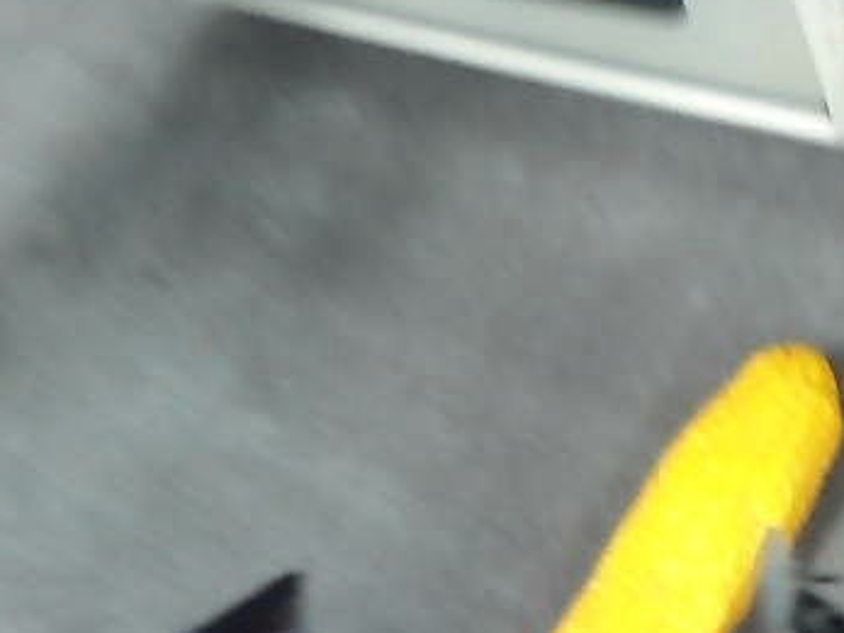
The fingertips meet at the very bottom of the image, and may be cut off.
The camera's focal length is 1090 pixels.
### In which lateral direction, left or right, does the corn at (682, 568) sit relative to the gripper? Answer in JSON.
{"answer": "right"}

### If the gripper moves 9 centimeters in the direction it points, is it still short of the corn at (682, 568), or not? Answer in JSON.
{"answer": true}

